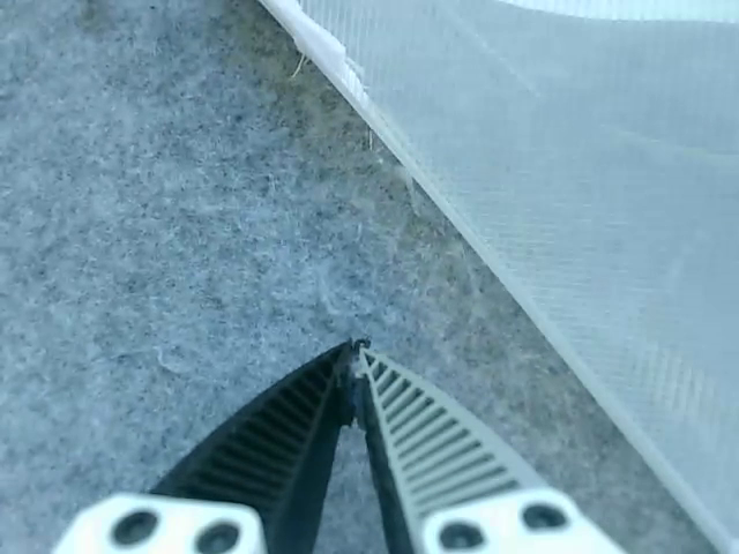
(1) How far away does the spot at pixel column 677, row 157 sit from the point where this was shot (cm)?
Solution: 13.0 cm
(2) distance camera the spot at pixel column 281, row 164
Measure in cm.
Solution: 14.4 cm
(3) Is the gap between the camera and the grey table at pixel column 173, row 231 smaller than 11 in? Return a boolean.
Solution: True
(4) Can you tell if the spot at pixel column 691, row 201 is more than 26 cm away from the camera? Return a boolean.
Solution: False
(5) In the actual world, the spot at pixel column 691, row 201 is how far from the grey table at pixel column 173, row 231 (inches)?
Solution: 5.4 in
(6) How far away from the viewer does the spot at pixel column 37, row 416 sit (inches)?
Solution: 5.8 in
